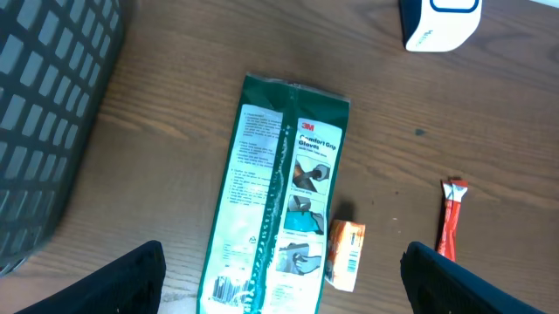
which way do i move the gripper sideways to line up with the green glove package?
Left
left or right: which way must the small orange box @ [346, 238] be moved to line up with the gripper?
Left
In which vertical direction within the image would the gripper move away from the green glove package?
Up
